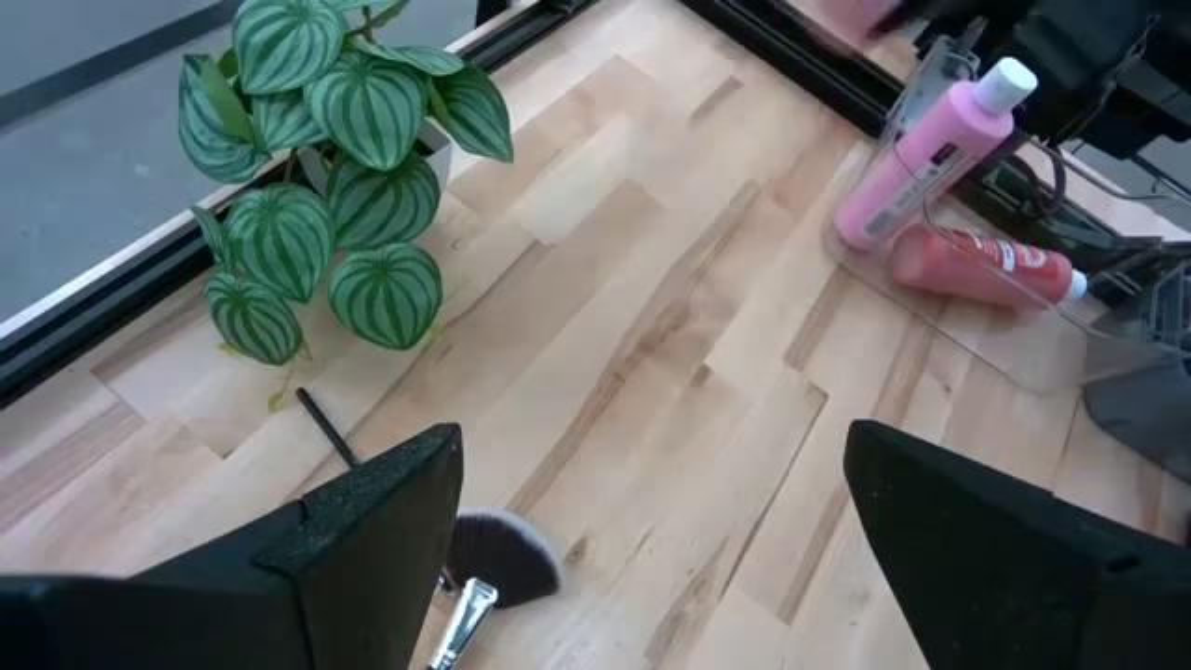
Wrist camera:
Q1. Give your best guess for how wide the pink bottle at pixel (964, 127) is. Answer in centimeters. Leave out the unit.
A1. 4.8

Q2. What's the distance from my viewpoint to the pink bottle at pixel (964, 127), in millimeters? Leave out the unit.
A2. 381

